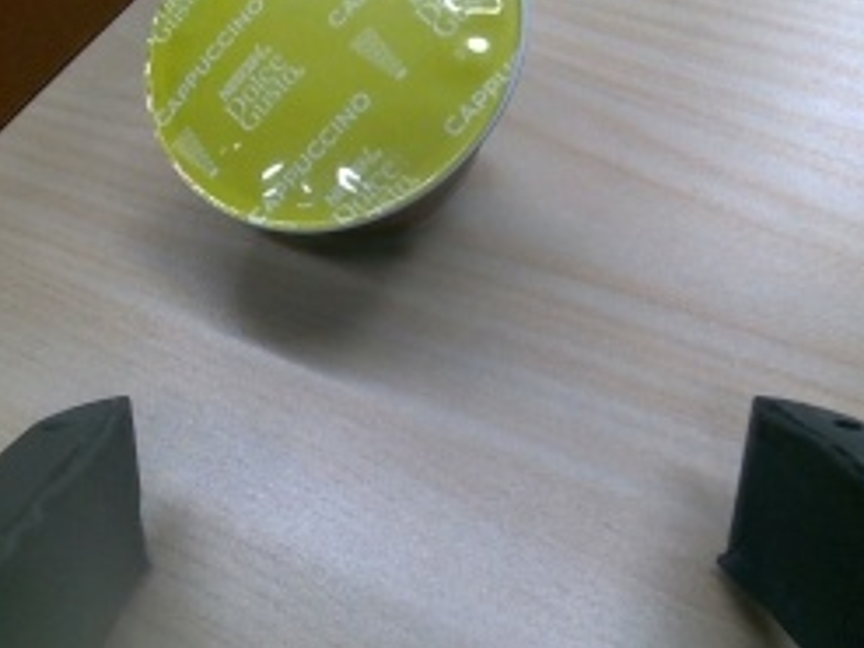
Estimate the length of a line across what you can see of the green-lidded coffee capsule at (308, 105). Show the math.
Actual size ~ 4.8 cm
Edges: (152, 105), (505, 105)
Apparent size = 505 - 152 = 353 px
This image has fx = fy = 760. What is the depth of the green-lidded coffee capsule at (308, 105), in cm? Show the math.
Distance = focal length * actual size / apparent size = 760 * 4.8 / 353 = 10.3 cm
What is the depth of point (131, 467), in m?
0.09
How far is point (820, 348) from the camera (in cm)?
11.7
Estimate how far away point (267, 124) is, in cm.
9.9
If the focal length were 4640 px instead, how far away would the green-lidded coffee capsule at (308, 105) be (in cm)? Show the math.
Distance = focal length * actual size / apparent size = 4640 * 4.8 / 353 = 63.1 cm
